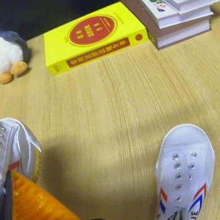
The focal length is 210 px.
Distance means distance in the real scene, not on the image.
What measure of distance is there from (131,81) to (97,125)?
126 millimetres

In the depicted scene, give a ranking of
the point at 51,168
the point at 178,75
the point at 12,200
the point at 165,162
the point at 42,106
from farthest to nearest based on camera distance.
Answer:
the point at 42,106 > the point at 178,75 > the point at 51,168 > the point at 165,162 > the point at 12,200

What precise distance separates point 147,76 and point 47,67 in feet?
0.81

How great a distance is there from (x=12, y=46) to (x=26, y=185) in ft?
1.74

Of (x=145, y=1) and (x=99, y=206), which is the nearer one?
(x=99, y=206)

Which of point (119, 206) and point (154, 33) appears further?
point (154, 33)

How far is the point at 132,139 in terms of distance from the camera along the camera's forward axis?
1.196 feet

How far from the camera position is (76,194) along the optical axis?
1.059 feet

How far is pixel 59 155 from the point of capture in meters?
0.38

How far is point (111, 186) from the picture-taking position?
0.32 metres

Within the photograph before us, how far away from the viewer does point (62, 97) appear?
469 millimetres

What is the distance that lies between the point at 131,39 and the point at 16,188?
1.523ft

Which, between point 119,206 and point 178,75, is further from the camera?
point 178,75

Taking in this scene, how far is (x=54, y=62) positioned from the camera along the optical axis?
493 mm

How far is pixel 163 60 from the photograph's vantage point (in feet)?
1.49

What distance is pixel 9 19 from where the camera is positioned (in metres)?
0.66

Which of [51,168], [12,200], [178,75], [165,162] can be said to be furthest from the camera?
[178,75]

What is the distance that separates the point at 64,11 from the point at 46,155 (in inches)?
22.88

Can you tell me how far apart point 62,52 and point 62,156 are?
0.974 feet

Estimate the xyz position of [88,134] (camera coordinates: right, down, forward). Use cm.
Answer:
(-3.7, 5.2, 39.3)

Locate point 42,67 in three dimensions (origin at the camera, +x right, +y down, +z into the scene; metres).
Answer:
(-0.184, -0.135, 0.556)

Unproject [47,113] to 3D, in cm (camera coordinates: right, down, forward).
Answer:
(-13.6, 0.9, 45.0)

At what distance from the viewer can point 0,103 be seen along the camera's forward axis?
51.5 centimetres
